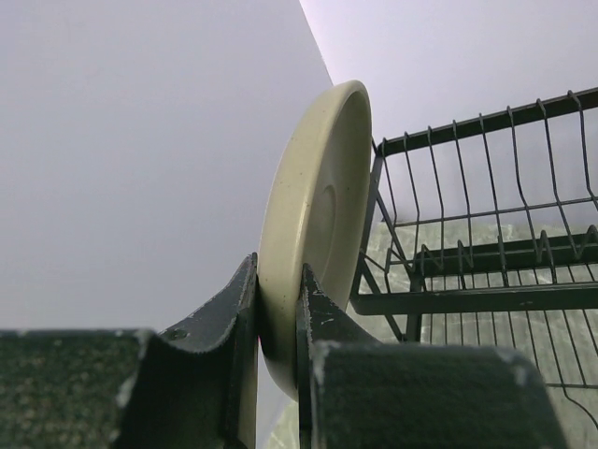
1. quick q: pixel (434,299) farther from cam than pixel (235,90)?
nope
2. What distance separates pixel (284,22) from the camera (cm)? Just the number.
48
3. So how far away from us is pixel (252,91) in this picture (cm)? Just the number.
44
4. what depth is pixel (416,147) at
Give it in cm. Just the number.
36
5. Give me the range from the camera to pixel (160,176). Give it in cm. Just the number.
35
